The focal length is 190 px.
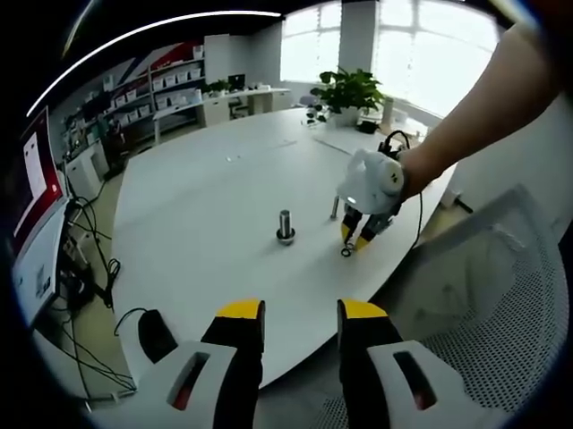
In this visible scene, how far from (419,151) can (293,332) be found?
0.313 metres

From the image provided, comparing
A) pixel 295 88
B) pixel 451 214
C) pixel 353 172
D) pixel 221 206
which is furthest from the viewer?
pixel 295 88

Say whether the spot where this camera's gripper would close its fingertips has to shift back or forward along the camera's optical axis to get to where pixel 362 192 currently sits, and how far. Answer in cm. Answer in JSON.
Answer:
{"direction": "forward", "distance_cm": 8.3}

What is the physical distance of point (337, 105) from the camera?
2.818 ft

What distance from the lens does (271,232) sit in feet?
1.236

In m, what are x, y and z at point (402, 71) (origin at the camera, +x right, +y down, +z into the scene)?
(1.406, -1.966, 1.695)

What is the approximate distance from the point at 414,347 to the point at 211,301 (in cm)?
29.3

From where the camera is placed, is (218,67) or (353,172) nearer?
(353,172)

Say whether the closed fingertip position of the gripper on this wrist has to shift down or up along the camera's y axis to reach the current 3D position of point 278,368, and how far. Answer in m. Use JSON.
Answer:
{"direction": "down", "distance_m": 0.154}

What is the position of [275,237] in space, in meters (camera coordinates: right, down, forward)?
(-0.045, 0.039, 0.369)

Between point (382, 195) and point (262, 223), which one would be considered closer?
point (382, 195)

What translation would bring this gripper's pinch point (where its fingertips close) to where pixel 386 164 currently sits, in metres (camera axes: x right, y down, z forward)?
(0.093, -0.105, 0.050)

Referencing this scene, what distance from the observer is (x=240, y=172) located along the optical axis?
1.819 feet

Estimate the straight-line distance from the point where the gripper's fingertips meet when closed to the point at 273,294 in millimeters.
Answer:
175

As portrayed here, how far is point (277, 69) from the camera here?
3372 millimetres

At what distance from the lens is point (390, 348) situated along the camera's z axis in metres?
0.055

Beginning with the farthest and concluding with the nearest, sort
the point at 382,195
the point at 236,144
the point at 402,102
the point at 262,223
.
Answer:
the point at 402,102
the point at 236,144
the point at 262,223
the point at 382,195

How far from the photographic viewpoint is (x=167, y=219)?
393 millimetres

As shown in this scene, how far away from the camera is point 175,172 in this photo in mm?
565

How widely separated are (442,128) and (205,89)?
365.7 centimetres

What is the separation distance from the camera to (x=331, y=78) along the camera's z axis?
0.842 m

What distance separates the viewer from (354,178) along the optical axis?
0.211 metres

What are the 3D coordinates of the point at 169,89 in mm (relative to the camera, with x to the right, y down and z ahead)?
(-3277, -3252, 3150)

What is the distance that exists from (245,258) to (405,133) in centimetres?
118.1

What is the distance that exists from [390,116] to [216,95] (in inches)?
118.67

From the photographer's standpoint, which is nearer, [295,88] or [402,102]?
[402,102]

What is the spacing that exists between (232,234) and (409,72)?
2.827 meters
